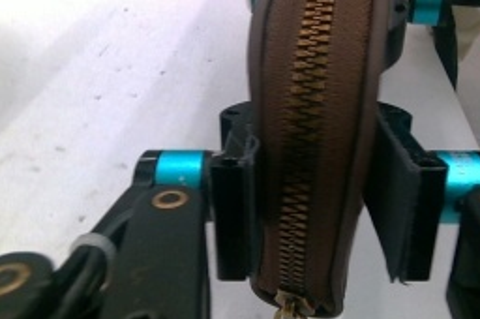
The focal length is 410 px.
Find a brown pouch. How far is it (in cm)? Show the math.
Position in the image: (321, 6)
Edge pixels: (253, 120), (372, 133)
Size in pixels = sqrt((372 - 253)**2 + (133 - 120)**2) = 120 px
Physical size ~ 2.5 cm
Depth = focal length * physical size / size in pixels = 410 * 2.5 / 120 = 8.5 cm
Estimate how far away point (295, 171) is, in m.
0.09
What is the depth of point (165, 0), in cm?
32.7
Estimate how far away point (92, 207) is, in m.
0.17
